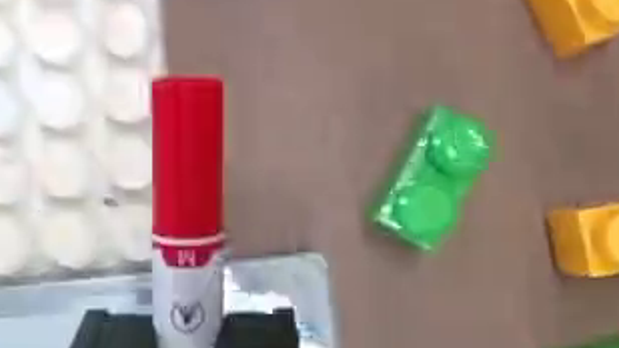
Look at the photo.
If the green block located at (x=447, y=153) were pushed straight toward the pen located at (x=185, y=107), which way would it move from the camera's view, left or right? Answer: Left
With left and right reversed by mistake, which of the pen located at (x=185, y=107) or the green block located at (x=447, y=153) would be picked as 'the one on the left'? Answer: The green block
